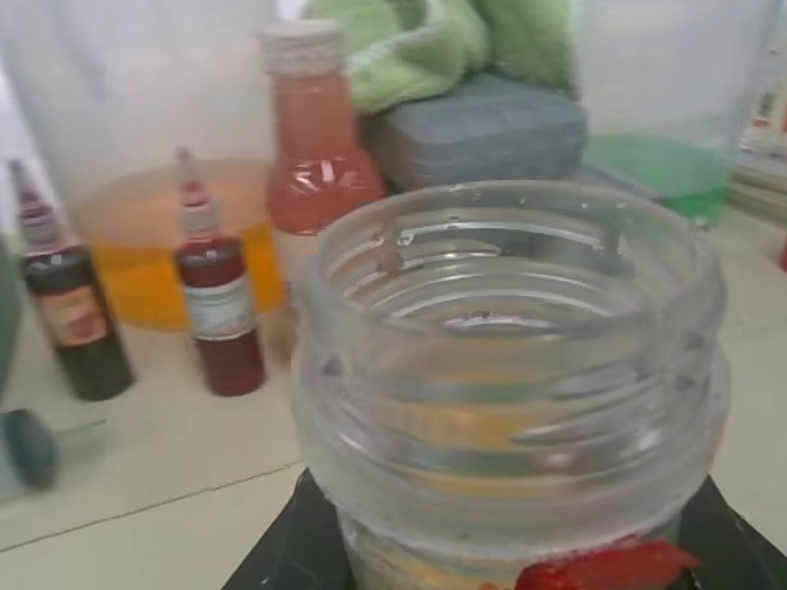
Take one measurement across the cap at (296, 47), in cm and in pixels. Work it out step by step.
Actual span ≈ 3.9 cm
Edge pixels: (263, 47), (344, 47)
Span in pixels = 344 − 263 = 81 px
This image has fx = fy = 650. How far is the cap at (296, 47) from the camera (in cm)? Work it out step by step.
Depth = focal length × actual span / span in pixels = 650 × 3.9 / 81 = 31.3 cm
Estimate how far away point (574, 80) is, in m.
0.386
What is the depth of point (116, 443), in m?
0.360
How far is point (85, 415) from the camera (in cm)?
38.0
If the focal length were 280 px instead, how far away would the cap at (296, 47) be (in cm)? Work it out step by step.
Depth = focal length × actual span / span in pixels = 280 × 3.9 / 81 = 13.5 cm
